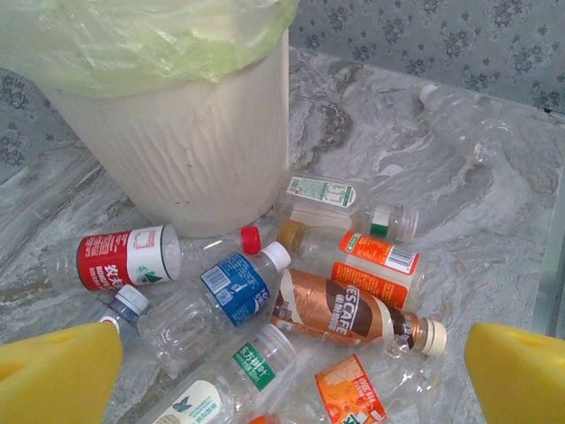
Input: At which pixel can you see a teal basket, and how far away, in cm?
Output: not in view
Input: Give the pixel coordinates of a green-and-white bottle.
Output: (x=340, y=199)
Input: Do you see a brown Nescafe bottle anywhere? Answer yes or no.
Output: yes
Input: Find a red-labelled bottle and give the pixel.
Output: (x=124, y=258)
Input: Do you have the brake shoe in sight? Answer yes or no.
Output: no
